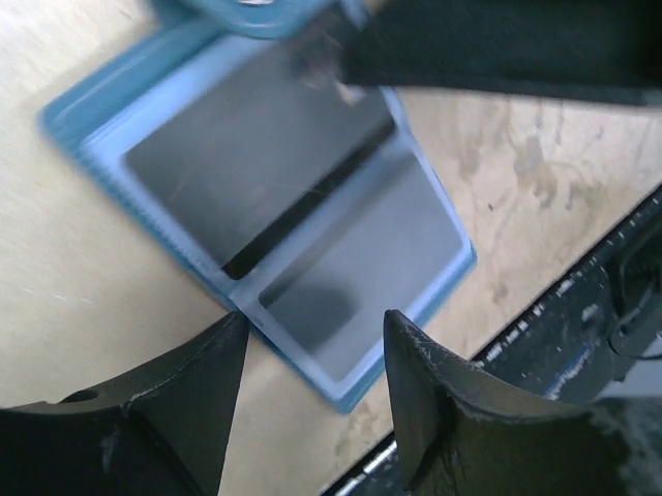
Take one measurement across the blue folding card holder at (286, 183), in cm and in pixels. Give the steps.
Physical size ≈ 15.4 cm
Edges: (160, 28), (442, 300)
Size in pixels = √((442 - 160)² + (300 - 28)²) = 392 px
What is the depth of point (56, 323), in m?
0.121
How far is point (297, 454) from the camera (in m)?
0.181
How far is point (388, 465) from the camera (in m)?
0.209
